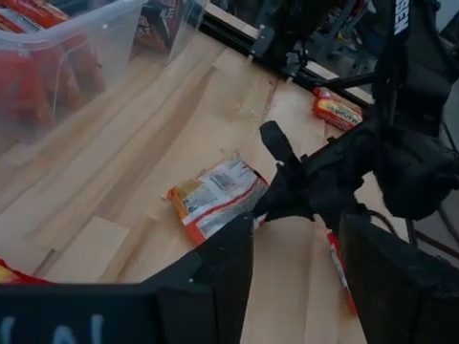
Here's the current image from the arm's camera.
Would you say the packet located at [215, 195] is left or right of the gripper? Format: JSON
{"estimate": "left"}
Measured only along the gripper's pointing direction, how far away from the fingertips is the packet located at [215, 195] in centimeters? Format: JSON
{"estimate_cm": 26.4}
